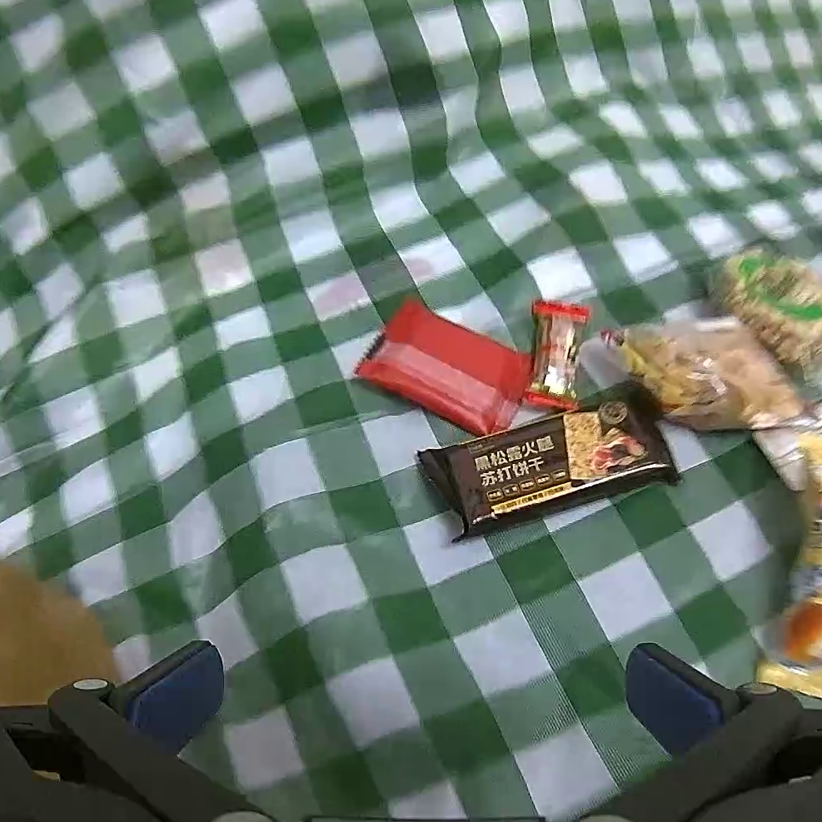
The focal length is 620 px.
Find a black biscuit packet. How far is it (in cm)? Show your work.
Location: (605, 447)
Edge pixels: (445, 500), (658, 431)
Apparent size = sqrt((658 - 445)^2 + (500 - 431)^2) = 224 px
Actual size: about 10.8 cm
Depth = focal length * actual size / apparent size = 620 * 10.8 / 224 = 29.9 cm
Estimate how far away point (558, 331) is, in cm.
31.6
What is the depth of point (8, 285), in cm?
33.9
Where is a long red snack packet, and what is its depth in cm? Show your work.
Location: (438, 364)
Edge pixels: (381, 334), (519, 403)
Apparent size = sqrt((519 - 381)^2 + (403 - 334)^2) = 154 px
Actual size: about 8.0 cm
Depth = focal length * actual size / apparent size = 620 * 8.0 / 154 = 32.2 cm
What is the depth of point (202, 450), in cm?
31.4
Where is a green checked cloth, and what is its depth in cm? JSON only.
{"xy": [110, 206], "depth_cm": 33.2}
